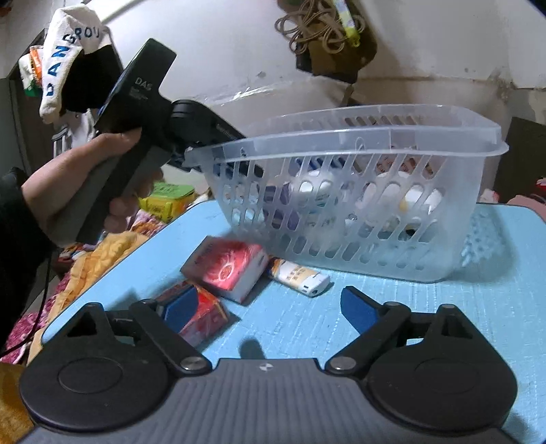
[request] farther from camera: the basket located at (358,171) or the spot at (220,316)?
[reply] the spot at (220,316)
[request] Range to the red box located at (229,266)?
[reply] 0.214 m
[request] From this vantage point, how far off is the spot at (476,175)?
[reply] 0.115 m
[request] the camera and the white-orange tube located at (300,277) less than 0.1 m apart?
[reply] no
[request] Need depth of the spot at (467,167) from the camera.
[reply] 0.113 m
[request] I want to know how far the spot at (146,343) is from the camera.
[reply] 0.065 m
